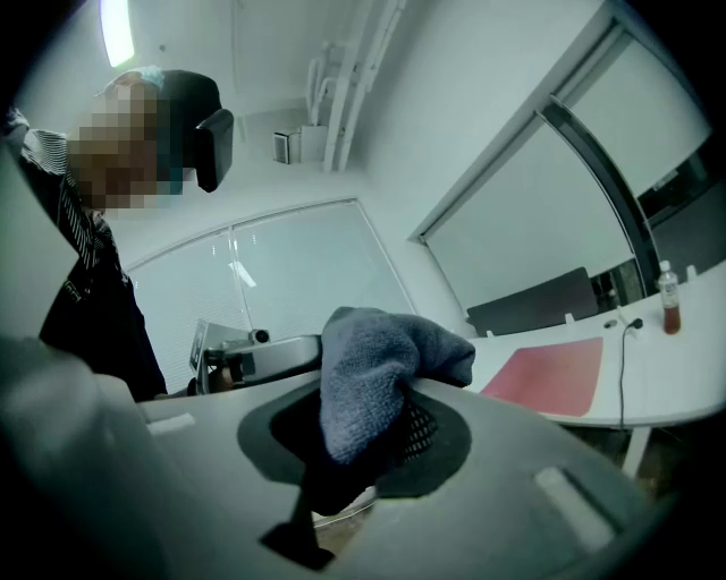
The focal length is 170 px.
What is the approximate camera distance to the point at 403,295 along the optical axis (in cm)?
132.0

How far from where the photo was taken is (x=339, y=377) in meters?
0.073

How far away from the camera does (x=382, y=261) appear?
4.507 feet

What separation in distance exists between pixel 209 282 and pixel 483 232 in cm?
194.1

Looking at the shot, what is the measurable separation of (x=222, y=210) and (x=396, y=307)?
5.642 feet

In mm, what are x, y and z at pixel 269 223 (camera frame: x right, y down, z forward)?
(-753, -522, 1254)

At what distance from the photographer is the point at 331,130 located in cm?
115.1

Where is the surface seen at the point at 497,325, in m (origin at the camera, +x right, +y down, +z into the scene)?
(0.861, 0.243, 0.901)

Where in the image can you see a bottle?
(669, 300)

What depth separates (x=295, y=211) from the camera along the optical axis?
1.342 metres

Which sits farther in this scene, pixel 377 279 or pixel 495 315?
pixel 377 279

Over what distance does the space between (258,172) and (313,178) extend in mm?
595

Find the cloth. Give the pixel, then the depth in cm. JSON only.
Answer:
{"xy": [374, 364], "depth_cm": 7.6}

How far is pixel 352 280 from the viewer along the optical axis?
126.1 cm

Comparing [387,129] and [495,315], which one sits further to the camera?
[387,129]

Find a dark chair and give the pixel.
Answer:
(533, 307)

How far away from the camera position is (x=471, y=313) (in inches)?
42.10

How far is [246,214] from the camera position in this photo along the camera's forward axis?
4.051 ft

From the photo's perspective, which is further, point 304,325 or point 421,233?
point 421,233

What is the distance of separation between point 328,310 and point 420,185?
1141mm
